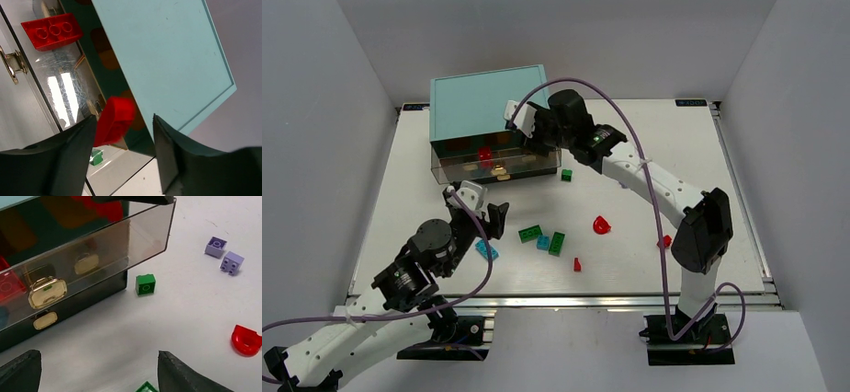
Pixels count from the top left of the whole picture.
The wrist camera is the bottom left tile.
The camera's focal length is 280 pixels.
How far should the hand move laterally to line up with the red brick at <0, 281>? Give it in inches.
Answer: 3.5 to the left
depth of the red brick at <0, 281>
Give it in inches.
Answer: 9.5
The cream knob at <46, 291>, left or right of the fingertips, and how much? Give it in inches.
Answer: 2.1 to the left
Compute the distance along the gripper's forward axis from the finger tips to the cream knob at <46, 291>. Give it in inches.
Answer: 4.3
